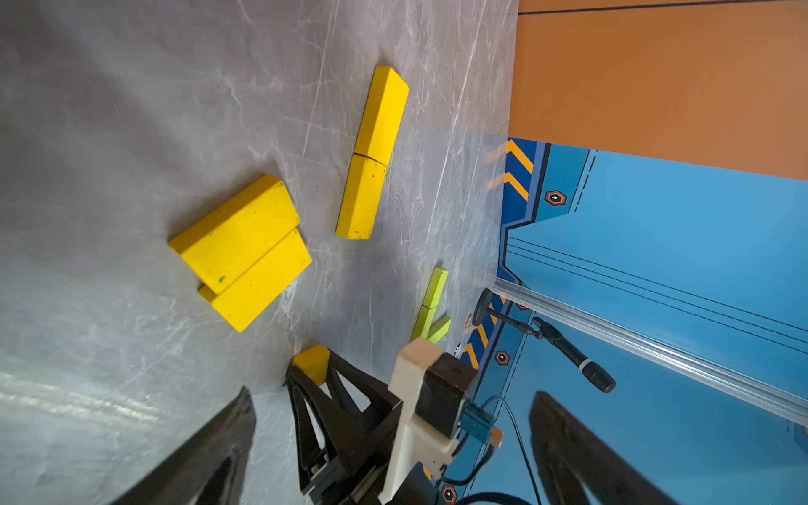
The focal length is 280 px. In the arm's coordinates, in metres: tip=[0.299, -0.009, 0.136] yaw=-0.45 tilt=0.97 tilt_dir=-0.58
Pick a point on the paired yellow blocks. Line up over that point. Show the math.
Paired yellow blocks: at (240, 250)
Where the gripper would land: (225, 284)
Offset right in the image ≈ 0.013 m
Offset up in the image ≈ 0.013 m
Image right, in the arm's axes = (cos(yaw), sin(yaw)) = (cos(-0.45), sin(-0.45)) = (0.900, -0.435)
Image up, in the arm's axes = (-sin(yaw), cos(yaw)) = (0.435, 0.900)
Move = offset right × image right + offset up × image up = 0.013 × (0.900, -0.435) + 0.013 × (0.435, 0.900) = (0.017, 0.006) m
Target = tip + move = (0.299, -0.009) + (0.017, 0.006) = (0.316, -0.003) m
Length of the move = √(0.017² + 0.006²) = 0.018 m
Lined up already (within 0.02 m)? 0.018 < 0.02, so yes
